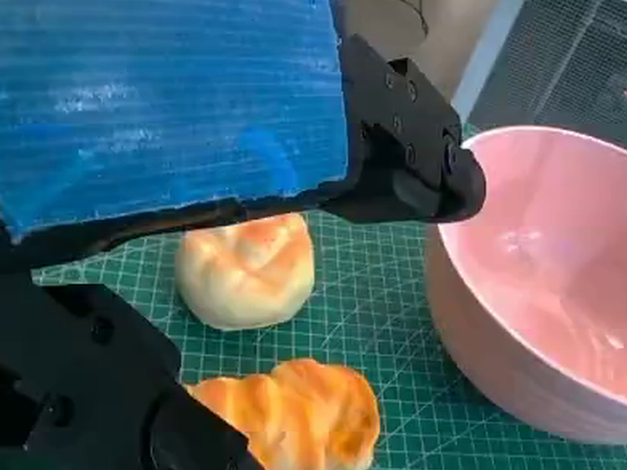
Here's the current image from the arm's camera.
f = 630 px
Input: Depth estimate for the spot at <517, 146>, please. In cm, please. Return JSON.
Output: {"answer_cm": 36.9}
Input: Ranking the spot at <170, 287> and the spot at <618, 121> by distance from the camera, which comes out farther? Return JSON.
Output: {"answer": "spot at <618, 121>"}
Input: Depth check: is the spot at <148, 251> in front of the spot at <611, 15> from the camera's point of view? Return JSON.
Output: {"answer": true}
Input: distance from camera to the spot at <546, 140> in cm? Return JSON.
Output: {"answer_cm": 37.4}
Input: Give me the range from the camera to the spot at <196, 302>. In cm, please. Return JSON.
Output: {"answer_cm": 32.7}
